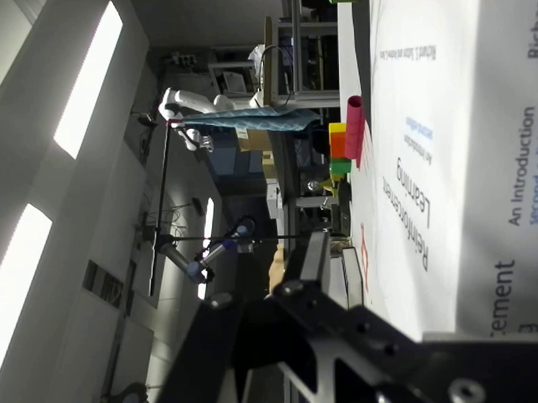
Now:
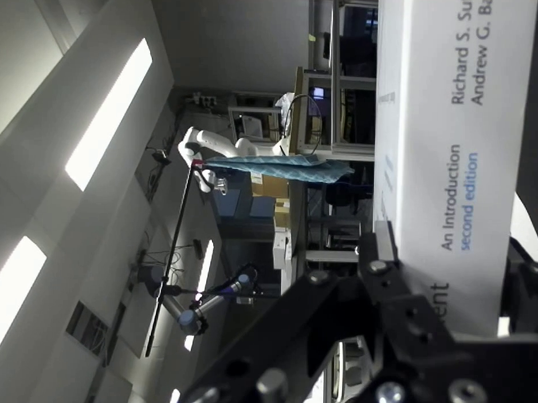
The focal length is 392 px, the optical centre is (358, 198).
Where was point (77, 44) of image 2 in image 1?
[44, 12]
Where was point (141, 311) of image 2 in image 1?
[151, 267]
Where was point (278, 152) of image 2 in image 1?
[253, 105]
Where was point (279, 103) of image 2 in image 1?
[251, 56]
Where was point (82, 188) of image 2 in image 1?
[74, 156]
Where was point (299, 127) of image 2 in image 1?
[271, 79]
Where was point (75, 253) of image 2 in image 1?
[78, 217]
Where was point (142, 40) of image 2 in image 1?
[109, 3]
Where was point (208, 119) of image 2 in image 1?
[191, 78]
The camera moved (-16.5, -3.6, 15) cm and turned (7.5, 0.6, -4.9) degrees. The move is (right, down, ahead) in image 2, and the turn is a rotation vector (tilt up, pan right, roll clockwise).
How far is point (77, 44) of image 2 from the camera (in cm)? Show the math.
In image 1: (44, 12)
Lens distortion: small
Without the rotation = (44, 12) rotated by (-7.5, -0.6, 4.9) degrees = (69, 46)
Shift in x = 69 - 77 = -8 px, too small to triangulate
Depth ~ 234.8 cm
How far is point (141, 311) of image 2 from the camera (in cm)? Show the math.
In image 1: (151, 267)
Lens distortion: small
Without the rotation = (151, 267) rotated by (-7.5, -0.6, 4.9) degrees = (132, 303)
Shift in x = 132 - 141 = -9 px, too small to triangulate
Depth ~ 364.6 cm
